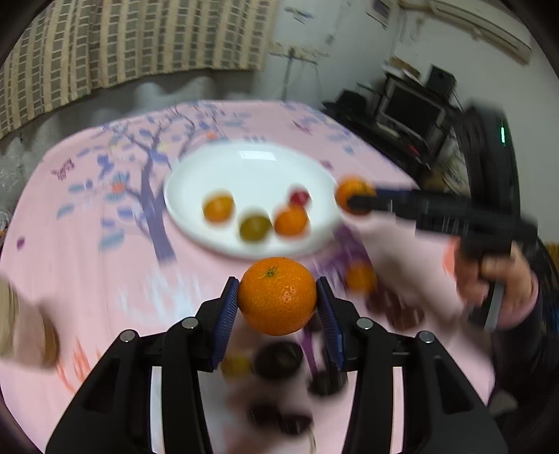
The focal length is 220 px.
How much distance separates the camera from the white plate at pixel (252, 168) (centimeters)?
Roughly 35.8cm.
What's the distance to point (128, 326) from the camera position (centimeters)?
About 15.9cm.
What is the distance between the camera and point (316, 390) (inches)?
I'd say 5.8in.
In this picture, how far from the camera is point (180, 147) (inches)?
Its depth is about 14.6in.
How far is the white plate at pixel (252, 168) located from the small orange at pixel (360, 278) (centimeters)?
They're about 24.9cm apart.
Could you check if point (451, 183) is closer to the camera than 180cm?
Yes.
